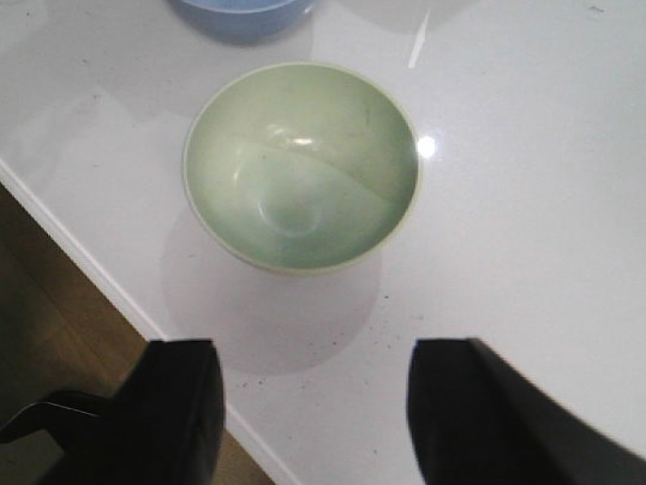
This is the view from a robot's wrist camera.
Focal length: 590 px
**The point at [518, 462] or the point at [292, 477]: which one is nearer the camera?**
the point at [518, 462]

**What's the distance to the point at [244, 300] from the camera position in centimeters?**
about 36.0 cm

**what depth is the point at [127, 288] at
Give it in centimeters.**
about 36.0 cm

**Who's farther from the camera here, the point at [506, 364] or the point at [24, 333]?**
the point at [24, 333]

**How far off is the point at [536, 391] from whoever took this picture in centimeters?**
about 9.2 cm

